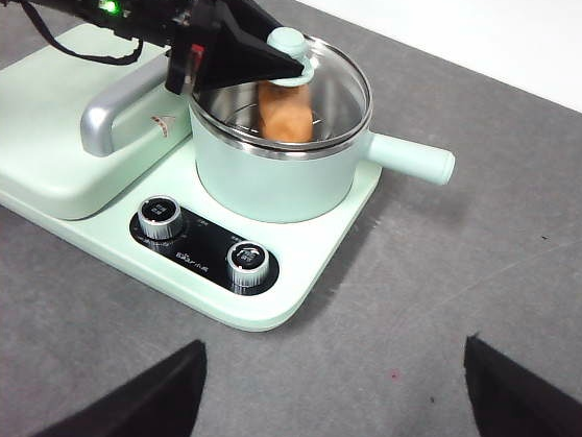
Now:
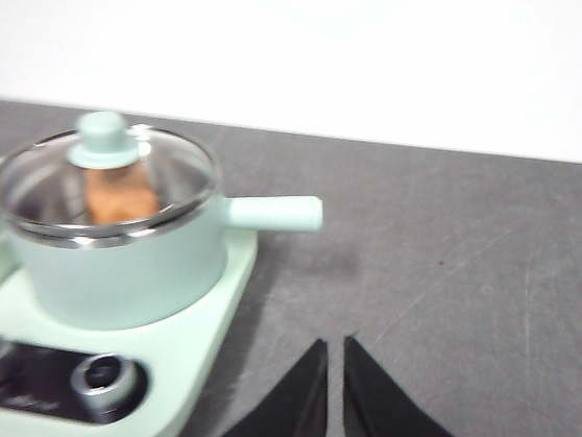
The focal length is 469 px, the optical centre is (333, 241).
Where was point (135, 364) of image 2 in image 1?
[269, 257]
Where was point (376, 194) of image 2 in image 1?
[501, 148]
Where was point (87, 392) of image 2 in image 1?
[234, 268]
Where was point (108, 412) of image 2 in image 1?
[245, 287]
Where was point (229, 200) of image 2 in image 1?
[372, 135]
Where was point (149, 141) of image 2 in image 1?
[321, 56]
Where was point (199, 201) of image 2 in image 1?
[350, 136]
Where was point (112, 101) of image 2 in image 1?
out of view
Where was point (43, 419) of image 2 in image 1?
[197, 277]
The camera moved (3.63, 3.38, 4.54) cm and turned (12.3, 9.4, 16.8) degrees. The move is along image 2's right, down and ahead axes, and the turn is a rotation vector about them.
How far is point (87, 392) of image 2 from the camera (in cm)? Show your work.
Match in image 1: (234, 268)
Lens distortion: small
Without the rotation = (234, 268) rotated by (-12.3, -9.4, -16.8) degrees = (173, 417)
Disparity in x = 173 - 87 = 86 px
Pixels from centre = 173 - 333 = -160 px
Depth = (focal length · move right - pixels from centre · move ahead) / disparity = (469 · 3.63 - (-160) · 4.54) / 86 = (1702.47 - (-726.4)) / 86 = 2428.87 / 86 = 28.2 cm
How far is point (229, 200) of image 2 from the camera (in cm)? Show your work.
Match in image 1: (372, 135)
Lens distortion: small
Without the rotation = (372, 135) rotated by (-12.3, -9.4, -16.8) degrees = (279, 241)
Disparity in x = 279 - 229 = 50 px
Pixels from centre = 279 - 333 = -54 px
Depth = (focal length · move right - pixels from centre · move ahead) / disparity = (469 · 3.63 - (-54) · 4.54) / 50 = (1702.47 - (-245.16)) / 50 = 1947.63 / 50 = 39.0 cm
